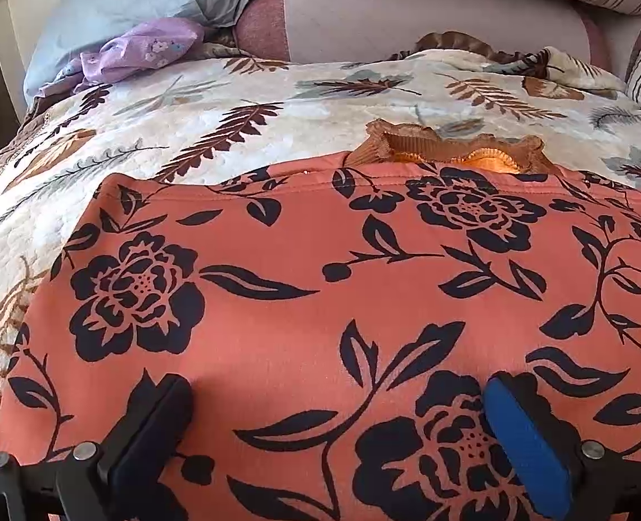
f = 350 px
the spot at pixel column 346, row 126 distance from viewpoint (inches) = 11.7
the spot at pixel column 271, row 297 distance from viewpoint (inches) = 5.0
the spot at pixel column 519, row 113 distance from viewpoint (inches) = 12.8
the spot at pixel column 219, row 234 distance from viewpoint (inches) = 6.4
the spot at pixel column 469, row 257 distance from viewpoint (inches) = 5.4
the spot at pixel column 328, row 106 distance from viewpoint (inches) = 13.0
